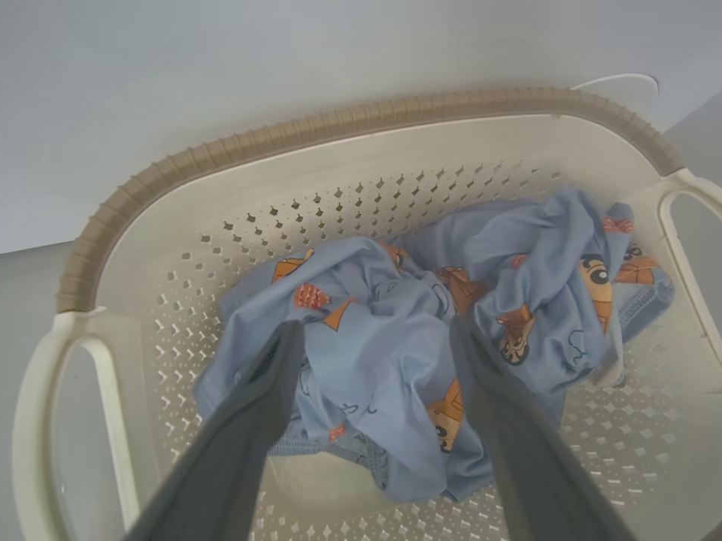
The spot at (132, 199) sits 0.169 m from the camera.
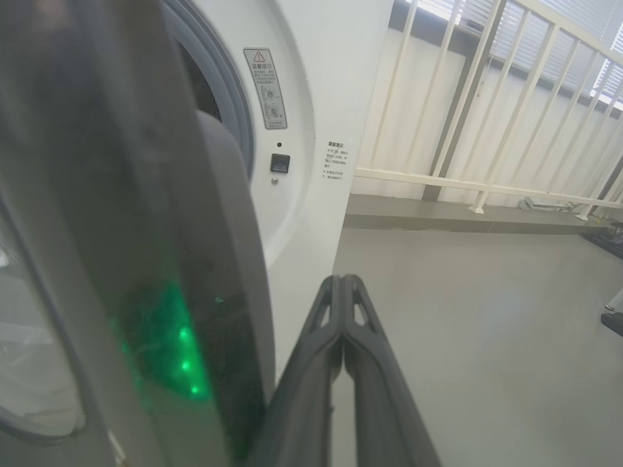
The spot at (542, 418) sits 0.630 m from the camera.
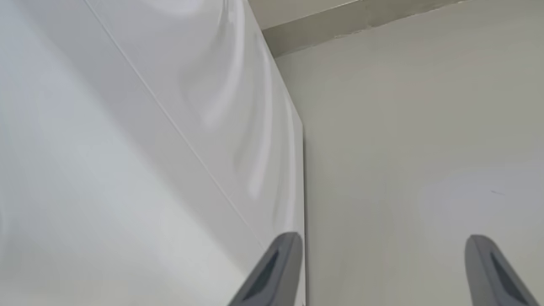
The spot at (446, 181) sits 0.540 m from the camera.
